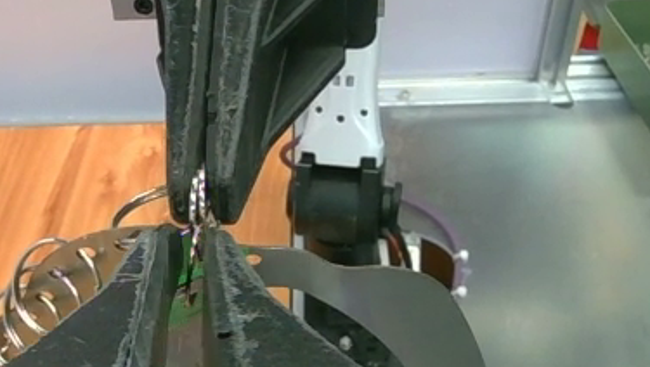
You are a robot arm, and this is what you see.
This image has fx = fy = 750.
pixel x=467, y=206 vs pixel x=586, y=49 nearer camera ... pixel x=467, y=206
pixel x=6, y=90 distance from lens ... 0.93 m
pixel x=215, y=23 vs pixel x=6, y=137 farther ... pixel x=6, y=137
